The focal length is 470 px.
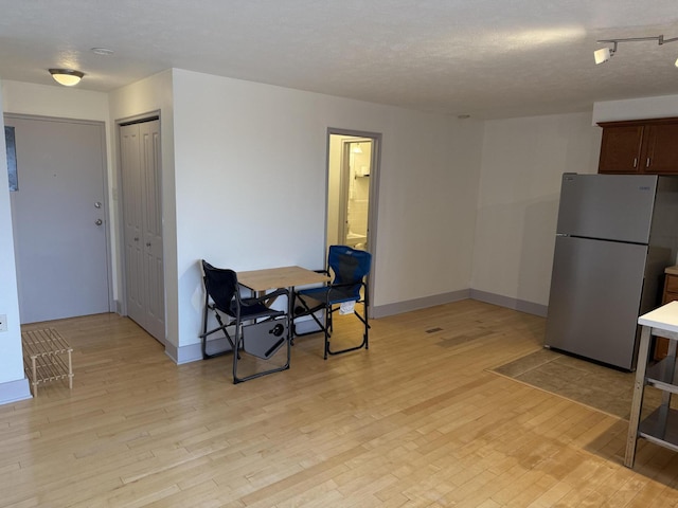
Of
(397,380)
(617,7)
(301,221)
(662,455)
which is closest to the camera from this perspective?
(617,7)

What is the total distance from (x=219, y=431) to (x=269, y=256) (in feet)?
5.98

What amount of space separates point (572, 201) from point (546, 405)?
1.91m

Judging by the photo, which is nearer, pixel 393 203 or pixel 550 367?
pixel 550 367

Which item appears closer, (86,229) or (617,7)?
(617,7)

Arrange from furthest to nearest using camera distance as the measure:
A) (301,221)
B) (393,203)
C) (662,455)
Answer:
(393,203) → (301,221) → (662,455)

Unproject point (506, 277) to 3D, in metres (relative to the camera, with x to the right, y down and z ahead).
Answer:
(2.20, 0.31, 6.17)

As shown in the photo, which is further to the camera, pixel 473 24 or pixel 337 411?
pixel 337 411

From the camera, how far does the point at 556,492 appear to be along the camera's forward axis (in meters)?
2.51

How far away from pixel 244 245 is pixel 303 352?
3.73 ft

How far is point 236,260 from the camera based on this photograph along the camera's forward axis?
4.22 meters

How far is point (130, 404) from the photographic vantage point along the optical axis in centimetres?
329

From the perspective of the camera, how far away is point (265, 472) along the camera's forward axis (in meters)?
2.60

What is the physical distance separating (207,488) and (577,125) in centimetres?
518

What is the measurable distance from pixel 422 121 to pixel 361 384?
3.28m

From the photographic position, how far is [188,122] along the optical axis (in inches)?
148

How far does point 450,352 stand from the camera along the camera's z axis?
448 cm

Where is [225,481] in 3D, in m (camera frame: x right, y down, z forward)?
(-0.61, 1.22, 2.52)

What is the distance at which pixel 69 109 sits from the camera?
4754mm

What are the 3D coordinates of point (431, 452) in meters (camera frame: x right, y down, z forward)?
(0.56, 1.20, 2.84)

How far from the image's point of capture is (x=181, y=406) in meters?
3.28

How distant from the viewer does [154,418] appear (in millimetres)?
3119

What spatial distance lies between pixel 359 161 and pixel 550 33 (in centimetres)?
429
